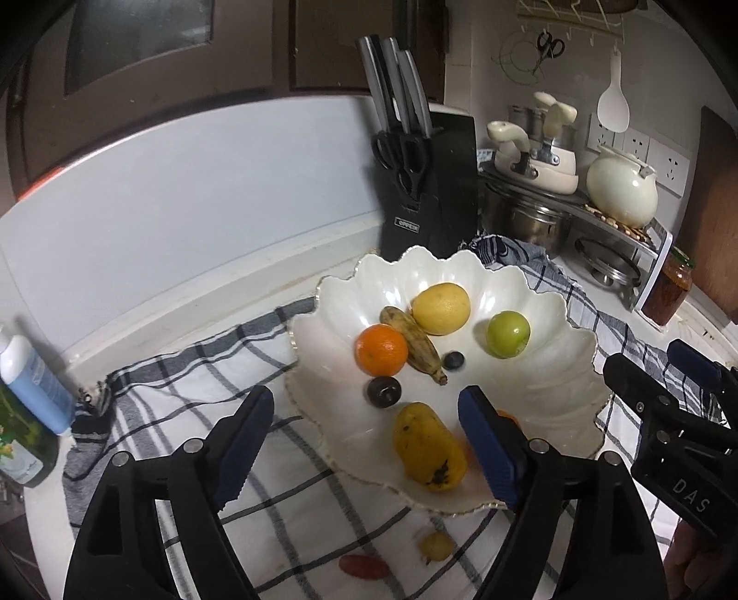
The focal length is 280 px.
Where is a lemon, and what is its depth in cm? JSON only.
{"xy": [441, 308], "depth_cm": 27.6}
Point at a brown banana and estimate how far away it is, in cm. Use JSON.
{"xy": [418, 344], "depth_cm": 26.2}
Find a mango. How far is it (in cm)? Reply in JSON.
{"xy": [429, 446], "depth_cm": 16.7}
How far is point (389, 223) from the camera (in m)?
0.406
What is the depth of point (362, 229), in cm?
42.8
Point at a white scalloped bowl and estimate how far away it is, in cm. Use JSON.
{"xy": [544, 406], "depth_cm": 22.0}
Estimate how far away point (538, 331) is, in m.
0.274
